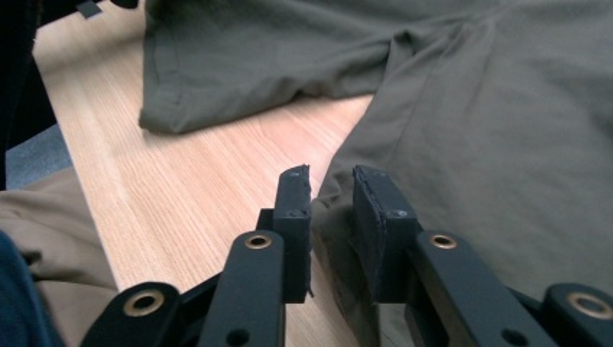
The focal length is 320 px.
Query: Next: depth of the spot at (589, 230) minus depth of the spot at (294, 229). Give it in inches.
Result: The spot at (589, 230) is farther by 2.7 in.
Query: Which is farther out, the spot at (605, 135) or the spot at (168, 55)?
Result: The spot at (168, 55), by depth.
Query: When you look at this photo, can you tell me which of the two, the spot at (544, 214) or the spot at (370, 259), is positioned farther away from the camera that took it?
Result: The spot at (544, 214) is further away.
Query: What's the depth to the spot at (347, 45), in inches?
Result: Estimated at 9.9 in.
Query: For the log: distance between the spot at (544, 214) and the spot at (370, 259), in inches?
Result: Somewhere around 4.8 in.
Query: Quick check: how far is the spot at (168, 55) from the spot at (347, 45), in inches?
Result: About 6.1 in.
